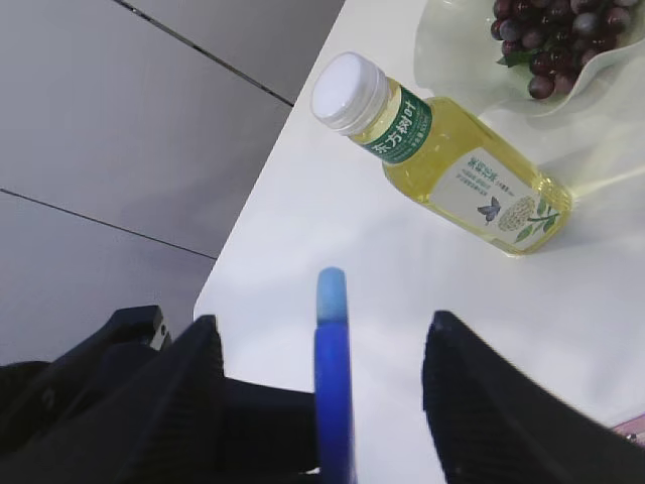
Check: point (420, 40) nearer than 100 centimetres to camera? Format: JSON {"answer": true}
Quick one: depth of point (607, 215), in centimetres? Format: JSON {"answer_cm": 33.8}
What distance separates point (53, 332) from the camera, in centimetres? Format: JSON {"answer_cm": 114.3}
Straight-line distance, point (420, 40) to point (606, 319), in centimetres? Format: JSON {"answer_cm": 28.9}
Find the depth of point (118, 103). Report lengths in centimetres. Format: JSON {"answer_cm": 98.4}
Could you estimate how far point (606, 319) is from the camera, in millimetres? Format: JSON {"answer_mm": 317}
